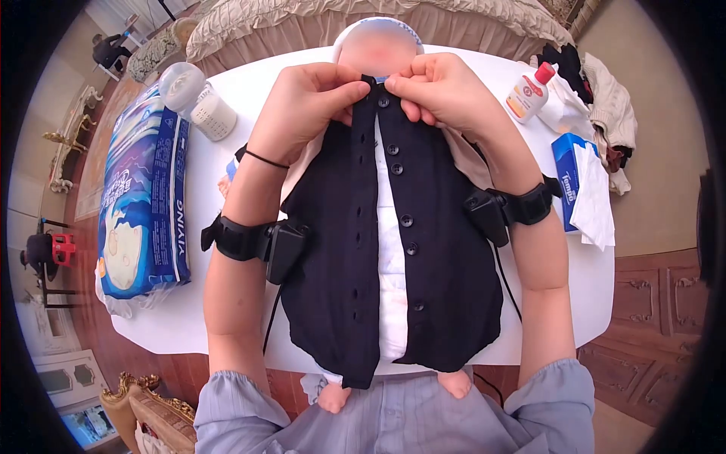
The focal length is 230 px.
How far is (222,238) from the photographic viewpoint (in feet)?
0.573

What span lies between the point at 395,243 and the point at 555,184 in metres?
0.162

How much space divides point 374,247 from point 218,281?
0.153 meters

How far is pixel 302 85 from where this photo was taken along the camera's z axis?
6.19 inches

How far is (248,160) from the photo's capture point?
157mm

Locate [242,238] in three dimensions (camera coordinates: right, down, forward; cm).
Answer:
(-10.3, 0.9, 17.8)

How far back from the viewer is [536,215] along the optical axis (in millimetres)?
174

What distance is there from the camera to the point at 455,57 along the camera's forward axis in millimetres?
145

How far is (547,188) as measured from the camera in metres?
0.159

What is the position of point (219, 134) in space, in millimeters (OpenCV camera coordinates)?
(-236, -155, 302)

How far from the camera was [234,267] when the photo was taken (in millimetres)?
189

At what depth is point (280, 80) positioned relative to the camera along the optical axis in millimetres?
155

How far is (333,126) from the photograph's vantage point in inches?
8.76

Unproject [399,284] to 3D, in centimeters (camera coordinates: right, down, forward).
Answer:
(2.9, 4.6, 18.3)

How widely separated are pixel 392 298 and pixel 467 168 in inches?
6.61
